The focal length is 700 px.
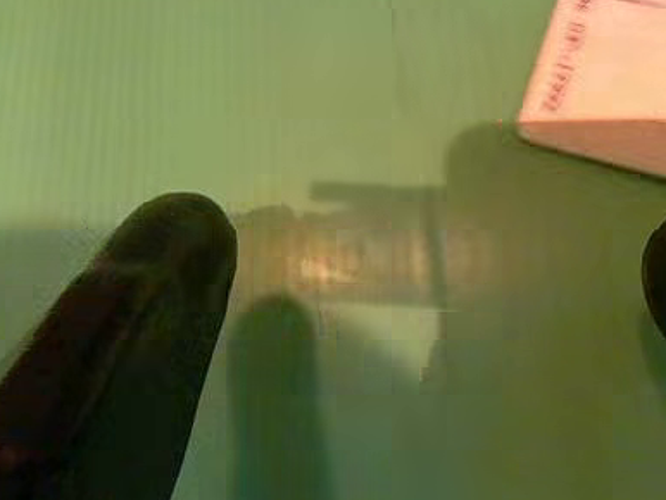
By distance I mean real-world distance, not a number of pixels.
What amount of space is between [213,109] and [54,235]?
1.54 inches

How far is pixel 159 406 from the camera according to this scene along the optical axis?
7.7cm

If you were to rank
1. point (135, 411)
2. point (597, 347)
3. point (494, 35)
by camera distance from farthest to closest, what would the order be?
1. point (494, 35)
2. point (597, 347)
3. point (135, 411)

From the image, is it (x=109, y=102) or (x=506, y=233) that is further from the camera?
(x=109, y=102)

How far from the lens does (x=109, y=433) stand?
6.6 centimetres

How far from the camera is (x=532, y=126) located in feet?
0.414

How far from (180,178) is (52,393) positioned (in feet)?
0.266

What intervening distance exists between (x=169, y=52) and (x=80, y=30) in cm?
2.3

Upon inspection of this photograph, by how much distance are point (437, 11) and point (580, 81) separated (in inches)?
1.34

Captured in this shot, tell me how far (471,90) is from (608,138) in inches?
1.10

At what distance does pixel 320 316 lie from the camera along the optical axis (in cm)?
12.6

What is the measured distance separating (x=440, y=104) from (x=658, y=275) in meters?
0.056

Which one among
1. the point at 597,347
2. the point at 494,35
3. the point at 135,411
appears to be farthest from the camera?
the point at 494,35

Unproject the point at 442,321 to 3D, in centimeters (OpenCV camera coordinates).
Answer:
(1.9, 1.2, 12.2)

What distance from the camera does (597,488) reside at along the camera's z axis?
105 mm

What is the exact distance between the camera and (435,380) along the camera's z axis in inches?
4.68

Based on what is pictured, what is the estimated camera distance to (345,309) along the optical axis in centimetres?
12.6

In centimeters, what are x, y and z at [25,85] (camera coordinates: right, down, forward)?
(-6.6, -3.6, 15.4)

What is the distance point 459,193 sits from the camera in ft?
0.421

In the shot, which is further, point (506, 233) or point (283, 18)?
point (283, 18)

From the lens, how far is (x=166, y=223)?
0.088m

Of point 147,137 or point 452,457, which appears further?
point 147,137

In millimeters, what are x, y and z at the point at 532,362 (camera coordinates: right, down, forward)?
(33, 19, 116)
